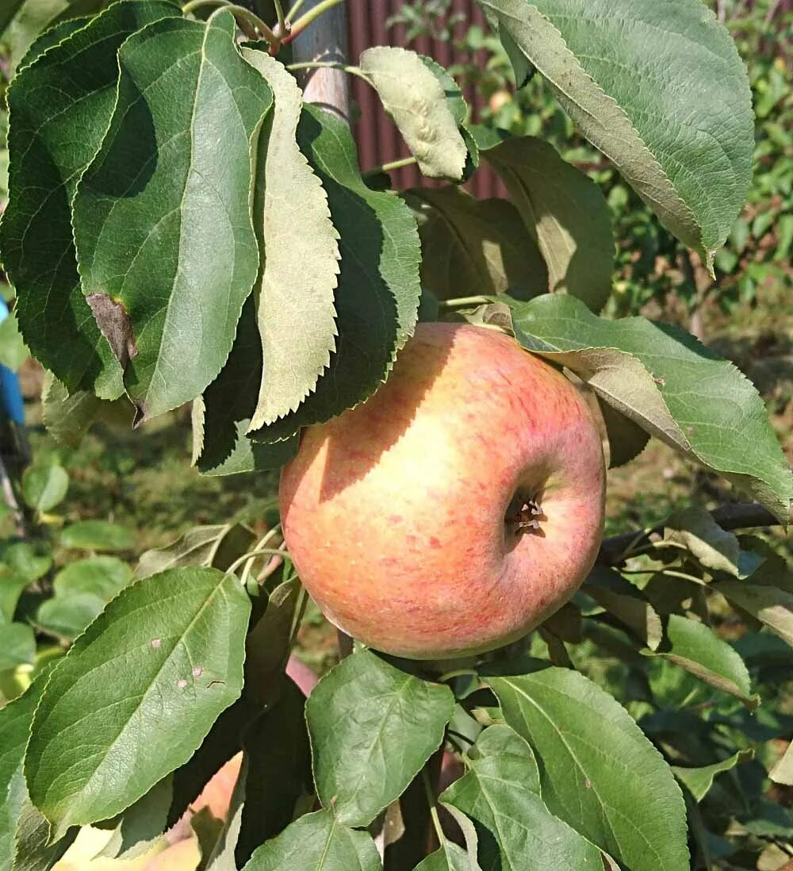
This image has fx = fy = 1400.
The camera sees the thin twig near [719, 515] at a depth of 17 inches.
The distance between the lens and the apple near [449, 498] is 13 inches.
For the leaf stem near [433, 807] versus the green leaf near [171, 208], closer to the camera is the green leaf.
The spot at [189, 721] and the thin twig near [719, 515] are 8 inches apart.
Looking at the spot at [231, 559] and the spot at [189, 721], the camera sits closer to the spot at [189, 721].
The camera sees the spot at [139, 14] at a depth of 12 inches.
The spot at [505, 573] is at a depth of 13 inches.
Taking depth into account, the apple near [449, 498] and the green leaf near [171, 208] are 4 inches apart.
